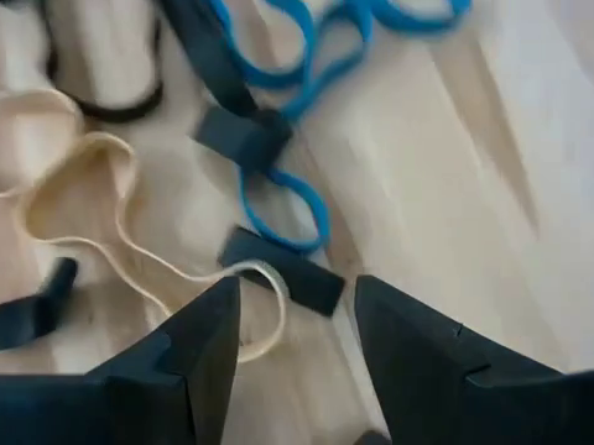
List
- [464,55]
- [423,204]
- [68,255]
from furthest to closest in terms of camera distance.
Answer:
[464,55] > [423,204] > [68,255]

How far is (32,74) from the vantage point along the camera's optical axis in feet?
0.668

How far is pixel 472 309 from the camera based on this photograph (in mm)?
193

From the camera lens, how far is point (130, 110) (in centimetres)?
19.7

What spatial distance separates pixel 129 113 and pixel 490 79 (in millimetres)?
194

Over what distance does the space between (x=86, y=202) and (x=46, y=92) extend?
0.203 feet

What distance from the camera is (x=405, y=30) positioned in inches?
9.00

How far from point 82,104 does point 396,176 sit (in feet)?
0.539

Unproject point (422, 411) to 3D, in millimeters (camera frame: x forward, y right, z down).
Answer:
(73, 22, 34)

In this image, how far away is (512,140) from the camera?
0.716ft

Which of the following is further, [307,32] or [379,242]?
[307,32]

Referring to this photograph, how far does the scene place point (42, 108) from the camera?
0.199m

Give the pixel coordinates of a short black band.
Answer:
(282,271)

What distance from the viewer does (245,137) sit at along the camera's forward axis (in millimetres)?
174

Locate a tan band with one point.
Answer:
[104,204]

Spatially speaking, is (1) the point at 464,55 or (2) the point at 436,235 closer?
(2) the point at 436,235

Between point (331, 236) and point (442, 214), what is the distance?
5.7 cm

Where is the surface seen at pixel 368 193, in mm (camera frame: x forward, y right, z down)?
(203, 35, -14)

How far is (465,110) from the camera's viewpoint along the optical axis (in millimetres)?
220
